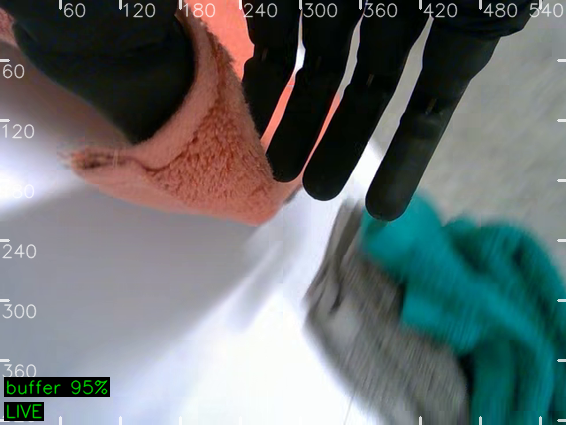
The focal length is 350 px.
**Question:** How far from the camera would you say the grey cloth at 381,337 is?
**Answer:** Approx. 214 millimeters.

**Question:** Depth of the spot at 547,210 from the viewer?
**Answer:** Approx. 520 millimeters.

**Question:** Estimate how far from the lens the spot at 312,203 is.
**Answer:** Approx. 314 millimeters.

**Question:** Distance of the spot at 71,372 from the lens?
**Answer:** Approx. 123 millimeters.

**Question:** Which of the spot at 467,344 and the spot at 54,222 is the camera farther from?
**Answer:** The spot at 467,344.

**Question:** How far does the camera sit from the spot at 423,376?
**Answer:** Approx. 213 millimeters.

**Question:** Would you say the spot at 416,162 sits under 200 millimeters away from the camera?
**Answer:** Yes.

